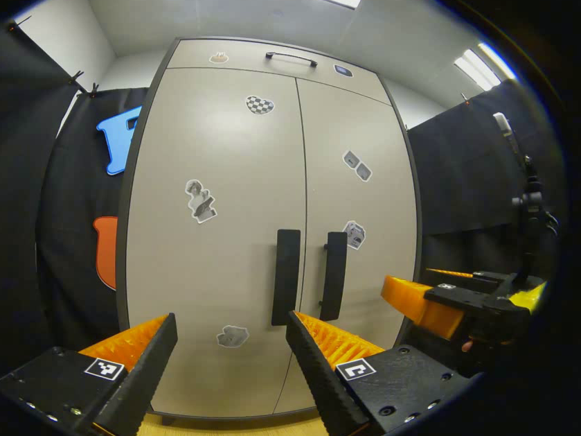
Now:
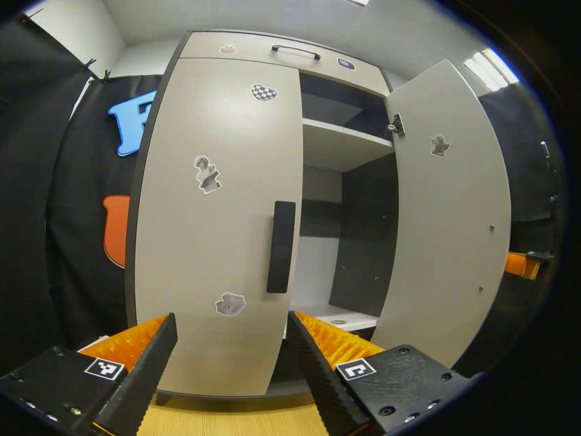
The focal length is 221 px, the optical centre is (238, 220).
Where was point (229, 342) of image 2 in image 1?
[232, 373]
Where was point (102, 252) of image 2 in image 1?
[95, 275]
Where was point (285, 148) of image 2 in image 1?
[285, 167]
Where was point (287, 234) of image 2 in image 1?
[292, 265]
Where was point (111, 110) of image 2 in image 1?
[100, 126]
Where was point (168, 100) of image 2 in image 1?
[156, 115]
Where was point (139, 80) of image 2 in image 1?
[128, 93]
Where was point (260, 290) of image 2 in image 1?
[263, 323]
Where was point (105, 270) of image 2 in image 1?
[98, 293]
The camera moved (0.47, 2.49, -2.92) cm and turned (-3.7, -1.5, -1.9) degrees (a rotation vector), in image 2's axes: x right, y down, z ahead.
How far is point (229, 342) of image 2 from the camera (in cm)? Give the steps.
Match in image 1: (232, 373)
Lens distortion: too large to triangulate
Estimated depth ≈ 31.3 cm
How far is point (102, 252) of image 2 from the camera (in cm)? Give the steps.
Match in image 1: (95, 275)
Lens distortion: too large to triangulate
Estimated depth ≈ 64.7 cm
